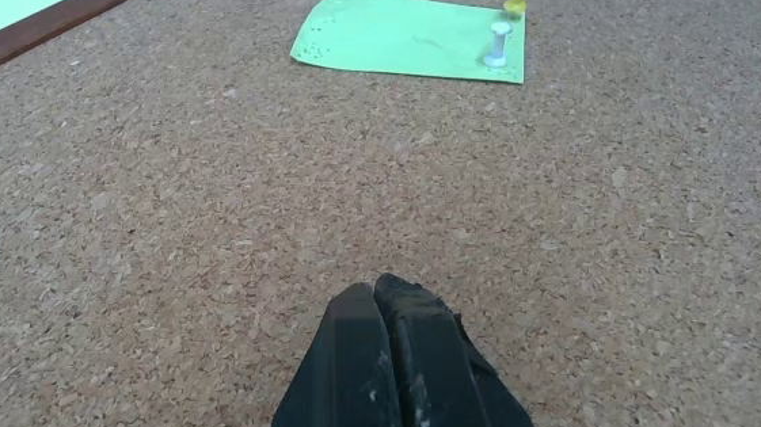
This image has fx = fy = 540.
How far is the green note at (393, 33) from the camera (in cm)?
18.3
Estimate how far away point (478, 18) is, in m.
0.190
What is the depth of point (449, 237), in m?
0.123
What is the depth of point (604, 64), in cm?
17.0
